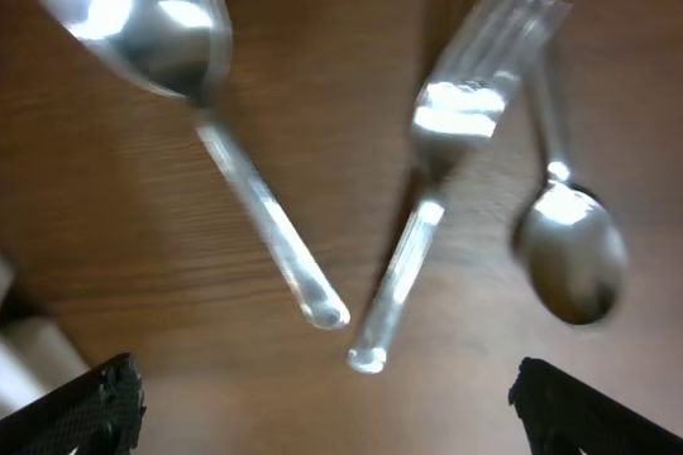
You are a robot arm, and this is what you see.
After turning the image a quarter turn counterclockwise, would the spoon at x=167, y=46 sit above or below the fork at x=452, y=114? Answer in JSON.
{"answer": "below"}
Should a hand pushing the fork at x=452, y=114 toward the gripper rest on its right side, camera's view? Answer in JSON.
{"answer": "yes"}
